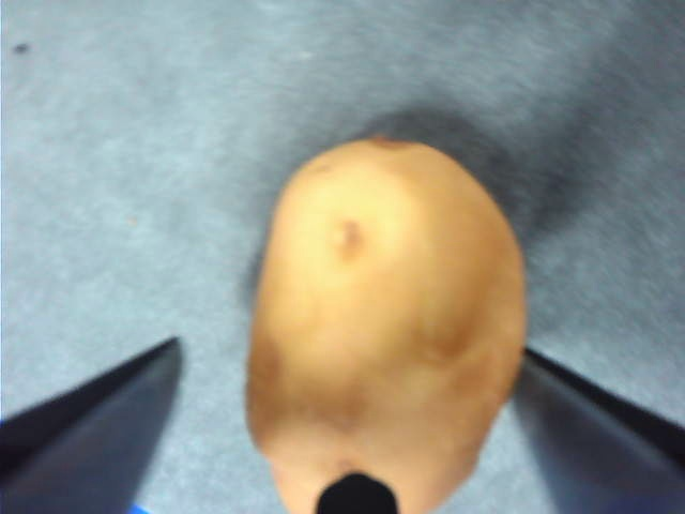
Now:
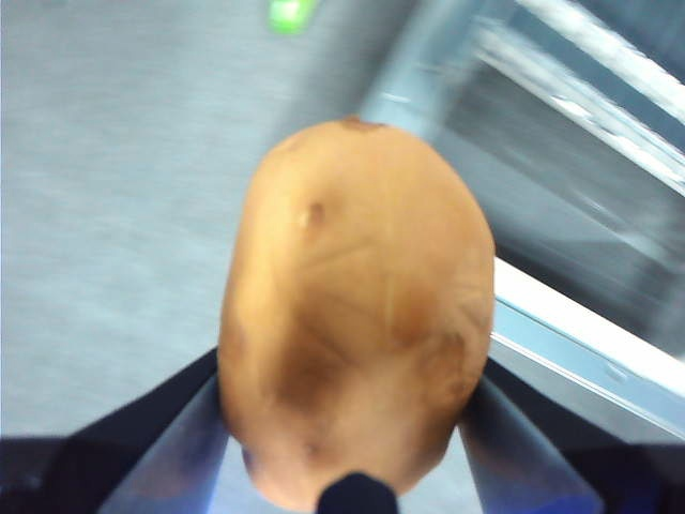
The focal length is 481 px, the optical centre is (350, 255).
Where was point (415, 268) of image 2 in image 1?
moved
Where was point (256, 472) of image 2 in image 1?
moved
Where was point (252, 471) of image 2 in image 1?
moved
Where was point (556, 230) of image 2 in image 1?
out of view
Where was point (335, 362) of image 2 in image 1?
moved
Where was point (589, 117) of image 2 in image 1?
out of view
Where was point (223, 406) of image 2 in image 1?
on the gripper
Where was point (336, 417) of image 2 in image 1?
moved
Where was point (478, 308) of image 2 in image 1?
moved
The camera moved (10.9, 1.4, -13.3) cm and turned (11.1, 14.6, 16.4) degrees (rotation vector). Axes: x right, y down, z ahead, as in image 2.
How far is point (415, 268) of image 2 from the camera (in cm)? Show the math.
In image 1: it moved, so can't triangulate
Estimated depth ≈ 8.6 cm
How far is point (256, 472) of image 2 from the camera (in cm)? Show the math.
In image 1: it moved, so can't triangulate
Estimated depth ≈ 10.4 cm
